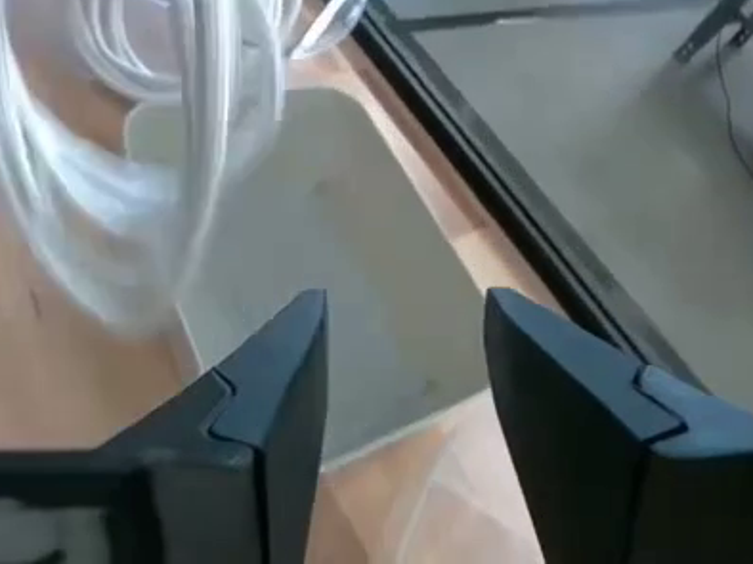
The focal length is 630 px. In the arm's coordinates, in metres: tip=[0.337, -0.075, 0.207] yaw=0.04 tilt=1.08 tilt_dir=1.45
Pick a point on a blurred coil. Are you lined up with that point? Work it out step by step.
Blurred coil: pixel (100, 127)
Spot straight below the gripper: below the picture
Offset right in the picture: about -0.118 m
Offset up in the picture: about 0.236 m
Picture right, in the arm's axes = (cos(yaw), sin(yaw)) = (cos(0.04), sin(0.04)) = (0.999, 0.040)
Picture up, in the arm's axes = (-sin(yaw), cos(yaw)) = (-0.040, 0.999)
Move = offset right * picture right + offset up * picture up = -0.118 * (0.999, 0.040) + 0.236 * (-0.040, 0.999) = (-0.127, 0.231) m
Target = tip + move = (0.337, -0.075) + (-0.127, 0.231) = (0.210, 0.156) m
Distance to move = sqrt((-0.127)^2 + 0.231^2) = 0.264 m
Lined up (within 0.02 m)? 0.264 >= 0.02, so no
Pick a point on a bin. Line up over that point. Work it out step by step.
Bin: pixel (329, 260)
Spot straight below the gripper: below the picture
Offset right in the picture: about 0.034 m
Offset up in the picture: about 0.170 m
Picture right, in the arm's axes = (cos(yaw), sin(yaw)) = (cos(0.04), sin(0.04)) = (0.999, 0.040)
Picture up, in the arm's axes = (-sin(yaw), cos(yaw)) = (-0.040, 0.999)
Move = offset right * picture right + offset up * picture up = 0.034 * (0.999, 0.040) + 0.170 * (-0.040, 0.999) = (0.027, 0.171) m
Target = tip + move = (0.337, -0.075) + (0.027, 0.171) = (0.364, 0.096) m
Distance to move = sqrt(0.027^2 + 0.171^2) = 0.173 m
Lined up before the move (within 0.02 m)? 0.173 >= 0.02, so no
